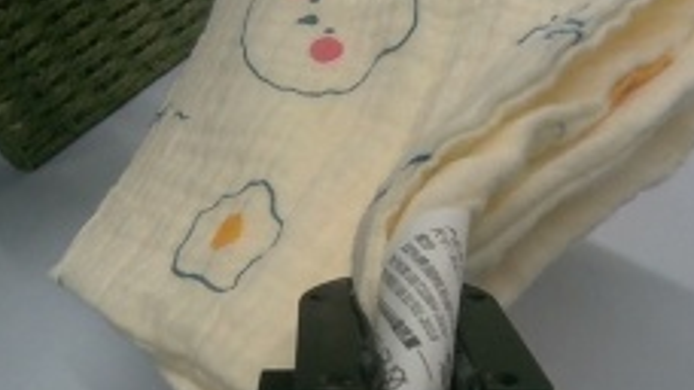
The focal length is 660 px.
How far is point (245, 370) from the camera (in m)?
0.12
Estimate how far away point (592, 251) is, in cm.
22.3
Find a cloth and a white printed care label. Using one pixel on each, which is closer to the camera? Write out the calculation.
Cloth: pixel (485, 74), depth ≈ 11.9 cm
White printed care label: pixel (421, 281), depth ≈ 9.0 cm
Depths: 9.0 < 11.9
Closer to the camera: white printed care label
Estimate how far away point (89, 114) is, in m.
0.34
